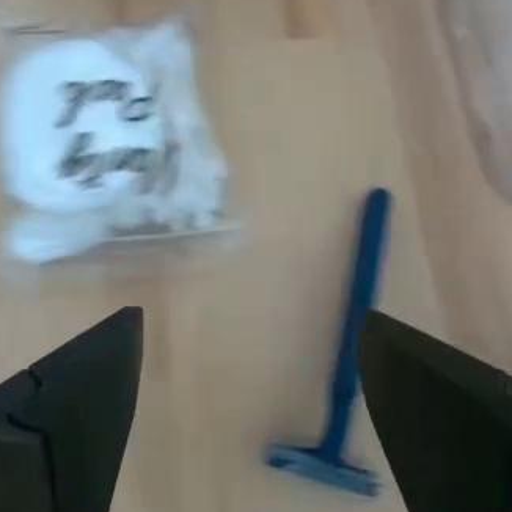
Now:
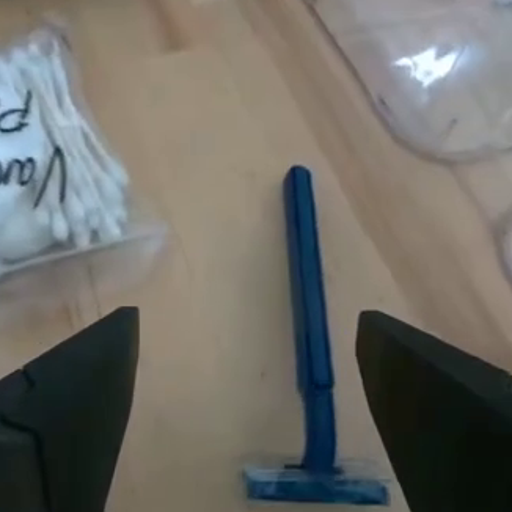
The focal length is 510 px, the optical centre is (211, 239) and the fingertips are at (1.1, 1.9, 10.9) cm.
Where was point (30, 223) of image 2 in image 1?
[139, 205]
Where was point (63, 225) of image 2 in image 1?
[164, 211]
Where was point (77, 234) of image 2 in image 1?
[174, 220]
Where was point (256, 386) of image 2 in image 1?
[292, 377]
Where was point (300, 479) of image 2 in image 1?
[312, 463]
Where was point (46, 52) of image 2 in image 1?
[177, 44]
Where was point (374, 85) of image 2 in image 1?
[482, 116]
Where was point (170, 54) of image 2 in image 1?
[293, 41]
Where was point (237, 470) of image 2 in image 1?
[264, 450]
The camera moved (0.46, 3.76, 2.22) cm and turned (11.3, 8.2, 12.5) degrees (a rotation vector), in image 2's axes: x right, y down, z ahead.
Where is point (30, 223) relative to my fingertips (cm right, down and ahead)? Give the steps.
Same point in image 1: (139, 205)
Lens distortion: small
Without the rotation = (139, 205) rotated by (-11.3, -8.2, -12.5) degrees = (67, 331)
Parallax in y = 331 - 223 = 108 px
Pixels from centre = 331 - 239 = 92 px
Depth = (focal length * move down - pixels from centre * move ahead) / parallax = (510 * 3.76 - 92 * 2.22) / 108 = (1917.6 - 204.24) / 108 = 1713.36 / 108 = 15.9 cm
Right of the camera = (x - centre x) * depth / focal length = (30 - 211) * 15.9 / 510 = -5.6 cm
Down from the camera = (y - centre y) * depth / focal length = (223 - 239) * 15.9 / 510 = -0.5 cm
From the fingertips = (right, down, depth) - fingertips = (-5.6, -0.5, 15.9) - (1.1, 1.9, 10.9) = (-6.7, -2.4, 5.0) cm
Between the fingers? no
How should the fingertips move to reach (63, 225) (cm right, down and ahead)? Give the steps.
Same point in image 1: (164, 211)
Lens distortion: small
Without the rotation = (164, 211) rotated by (-11.3, -8.2, -12.5) degrees = (94, 332)
Parallax in y = 332 - 225 = 107 px
Pixels from centre = 332 - 239 = 93 px
Depth = (focal length * move down - pixels from centre * move ahead) / parallax = (510 * 3.76 - 93 * 2.22) / 107 = (1917.6 - 206.46) / 107 = 1711.14 / 107 = 16.0 cm
Right of the camera = (x - centre x) * depth / focal length = (63 - 211) * 16.0 / 510 = -4.6 cm
Down from the camera = (y - centre y) * depth / focal length = (225 - 239) * 16.0 / 510 = -0.4 cm
From the fingertips = (right, down, depth) - fingertips = (-4.6, -0.4, 16.0) - (1.1, 1.9, 10.9) = (-5.7, -2.3, 5.1) cm
Between the fingers? no
